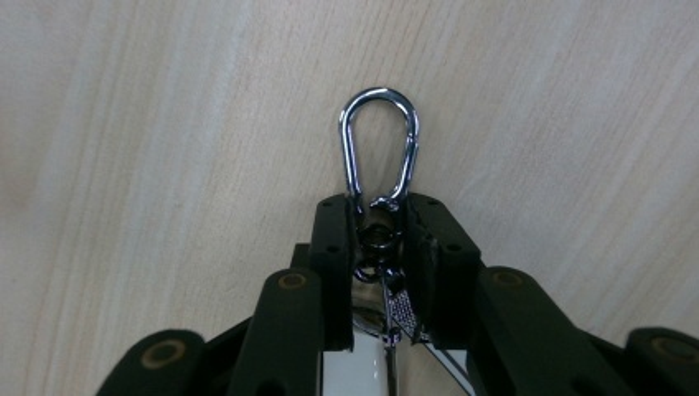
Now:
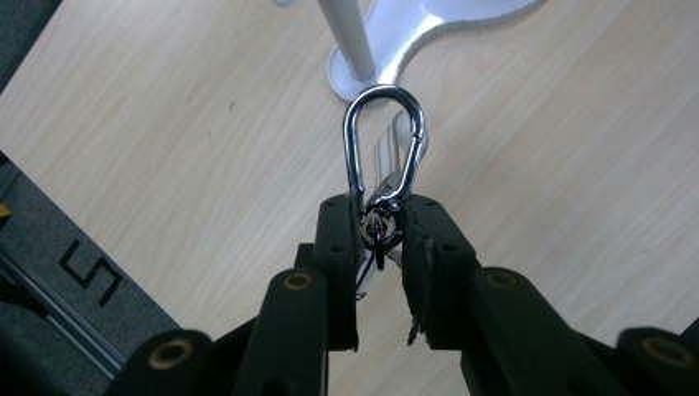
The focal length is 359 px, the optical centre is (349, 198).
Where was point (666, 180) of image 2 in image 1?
[600, 173]
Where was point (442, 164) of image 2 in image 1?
[87, 289]
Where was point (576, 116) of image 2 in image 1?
[340, 75]
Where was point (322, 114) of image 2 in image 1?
out of view
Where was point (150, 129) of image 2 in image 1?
out of view
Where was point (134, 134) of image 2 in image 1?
out of view
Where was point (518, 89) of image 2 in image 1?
[168, 49]
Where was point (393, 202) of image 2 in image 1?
moved
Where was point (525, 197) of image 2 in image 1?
hidden
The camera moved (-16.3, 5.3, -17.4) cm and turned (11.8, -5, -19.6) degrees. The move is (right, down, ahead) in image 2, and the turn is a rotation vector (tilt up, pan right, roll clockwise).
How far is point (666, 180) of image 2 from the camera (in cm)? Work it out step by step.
Same point in image 1: (600, 173)
Lens distortion: small
With the camera's turn undone = (600, 173) rotated by (-11.8, 5, 19.6) degrees = (639, 348)
Shift in y = 348 − 180 = 168 px
Pixels from centre = 348 − 198 = 150 px
Depth = (focal length × move down − pixels from centre × move ahead) / shift = (359 × 5.3 − 150 × (-17.4)) / 168 = (1902.7 − (-2610)) / 168 = 4512.7 / 168 = 26.9 cm
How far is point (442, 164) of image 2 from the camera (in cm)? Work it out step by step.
Same point in image 1: (87, 289)
Lens distortion: small
With the camera's turn undone = (87, 289) rotated by (-11.8, 5, 19.6) degrees = (94, 273)
Shift in x = 94 − 442 = -348 px
Pixels from centre = 94 − 349 = -255 px
Depth = (focal length × move right − pixels from centre × move ahead) / shift = (359 × (-16.3) − (-255) × (-17.4)) / (-348) = (-5851.7 − 4437) / (-348) = -10288.7 / (-348) = 29.6 cm
